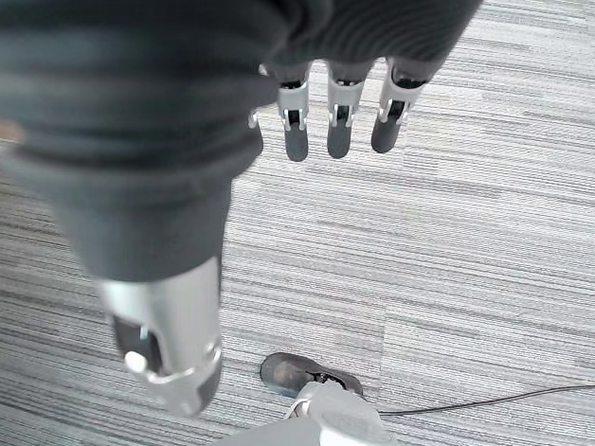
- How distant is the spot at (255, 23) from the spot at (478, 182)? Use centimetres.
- approx. 65.5 centimetres
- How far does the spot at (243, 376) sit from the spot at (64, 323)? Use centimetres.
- approx. 33.9 centimetres
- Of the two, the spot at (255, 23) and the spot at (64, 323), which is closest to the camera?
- the spot at (255, 23)
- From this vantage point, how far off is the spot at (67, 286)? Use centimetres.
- approx. 53.8 centimetres
